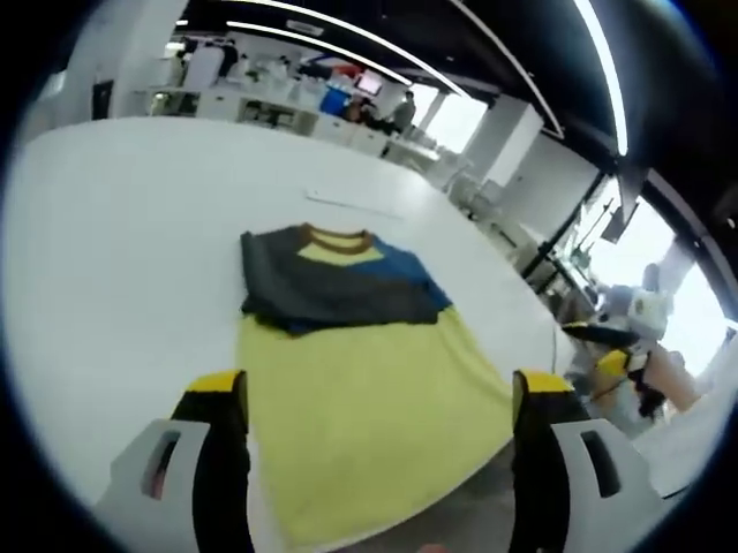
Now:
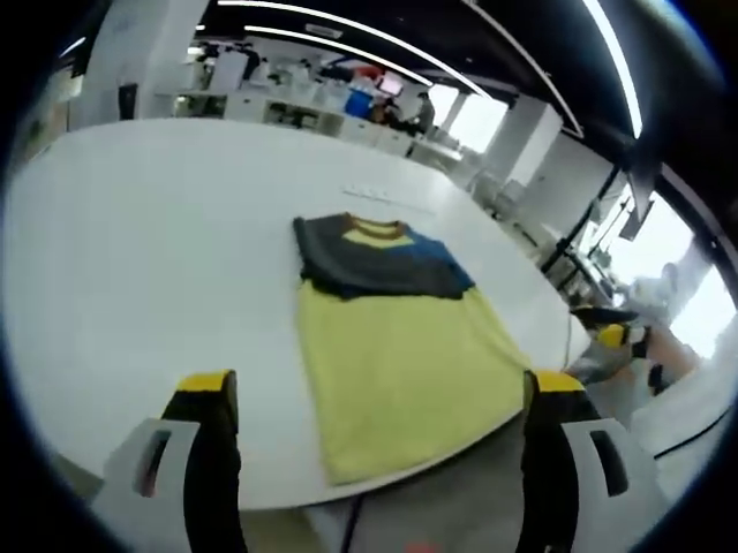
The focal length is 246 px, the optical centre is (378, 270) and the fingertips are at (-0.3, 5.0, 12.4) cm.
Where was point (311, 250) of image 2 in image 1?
[258, 273]
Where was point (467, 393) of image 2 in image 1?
[443, 438]
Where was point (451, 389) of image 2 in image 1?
[424, 437]
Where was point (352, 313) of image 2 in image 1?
[304, 351]
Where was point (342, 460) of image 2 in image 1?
[297, 525]
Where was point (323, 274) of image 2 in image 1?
[268, 307]
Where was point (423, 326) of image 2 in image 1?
[391, 363]
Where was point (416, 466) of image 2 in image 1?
[385, 525]
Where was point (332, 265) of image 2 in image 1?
[282, 292]
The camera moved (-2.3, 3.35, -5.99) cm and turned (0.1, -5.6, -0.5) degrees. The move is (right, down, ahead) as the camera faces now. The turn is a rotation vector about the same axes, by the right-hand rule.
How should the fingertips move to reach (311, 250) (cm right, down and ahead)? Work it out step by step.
Same point in image 1: (258, 273)
Lens distortion: too large to triangulate
Depth by eye ≈ 34.4 cm
Right of the camera ≈ -9.6 cm
Down from the camera ≈ -2.9 cm
Offset = (right, down, depth) - fingertips = (-9.6, -2.9, 34.4) - (-0.3, 5.0, 12.4) = (-9.3, -7.9, 22.0) cm
Between the fingers? no
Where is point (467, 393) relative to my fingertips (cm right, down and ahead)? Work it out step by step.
Same point in image 1: (443, 438)
Lens distortion: too large to triangulate
Depth by eye ≈ 27.9 cm
Right of the camera ≈ 11.7 cm
Down from the camera ≈ 16.2 cm
Offset = (right, down, depth) - fingertips = (11.7, 16.2, 27.9) - (-0.3, 5.0, 12.4) = (12.0, 11.2, 15.5) cm
Between the fingers? no
